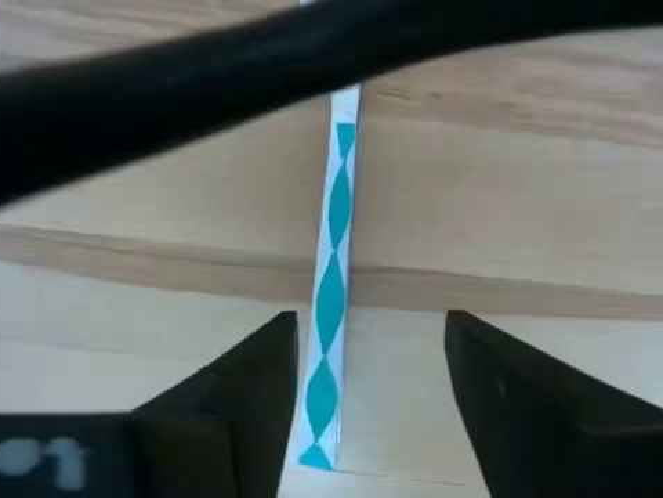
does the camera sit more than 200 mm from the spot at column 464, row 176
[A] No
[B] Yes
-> [A]
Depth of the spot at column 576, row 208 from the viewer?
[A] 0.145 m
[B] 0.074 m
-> [A]
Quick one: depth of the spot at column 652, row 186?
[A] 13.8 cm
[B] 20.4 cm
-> [A]
